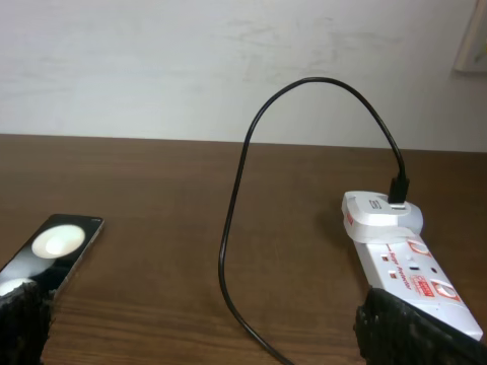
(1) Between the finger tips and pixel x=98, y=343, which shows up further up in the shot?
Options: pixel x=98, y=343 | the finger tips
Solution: the finger tips
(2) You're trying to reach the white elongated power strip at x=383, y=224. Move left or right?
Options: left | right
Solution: right
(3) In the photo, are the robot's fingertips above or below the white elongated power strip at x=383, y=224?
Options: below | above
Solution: below
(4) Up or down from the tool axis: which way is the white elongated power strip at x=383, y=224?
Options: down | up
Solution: down
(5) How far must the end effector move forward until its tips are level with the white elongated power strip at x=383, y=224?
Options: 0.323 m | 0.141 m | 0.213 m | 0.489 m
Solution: 0.213 m
